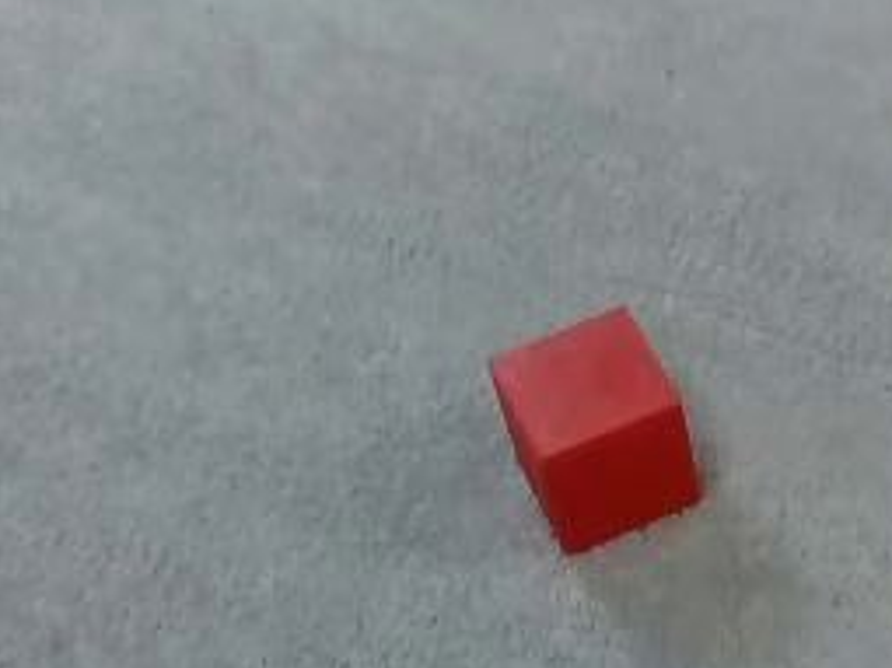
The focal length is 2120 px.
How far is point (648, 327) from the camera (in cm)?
59.6
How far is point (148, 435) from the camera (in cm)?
59.1
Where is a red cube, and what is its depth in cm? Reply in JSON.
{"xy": [589, 400], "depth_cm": 52.6}
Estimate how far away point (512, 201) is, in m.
0.635
